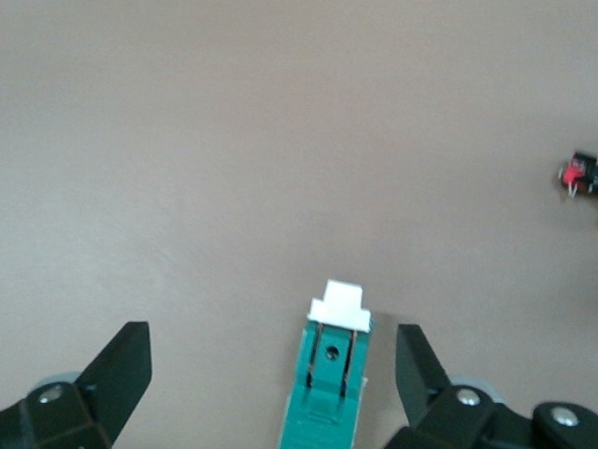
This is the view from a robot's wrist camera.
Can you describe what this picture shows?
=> A plain greyish-beige surface is seen from above with a few small objects on it and black gripper fingers at the bottom corners.
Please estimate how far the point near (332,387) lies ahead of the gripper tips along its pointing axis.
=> Approximately 10.4 cm.
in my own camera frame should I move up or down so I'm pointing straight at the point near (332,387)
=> Down.
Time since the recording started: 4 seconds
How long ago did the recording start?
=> The recording started 4 seconds ago.
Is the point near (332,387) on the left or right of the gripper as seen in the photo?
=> Right for the point near (332,387).
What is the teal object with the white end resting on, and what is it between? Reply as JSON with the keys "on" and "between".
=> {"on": "plain greyish-beige surface", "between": "the two black gripper fingers"}
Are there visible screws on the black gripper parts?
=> Yes, the black gripper parts have visible silver screws.
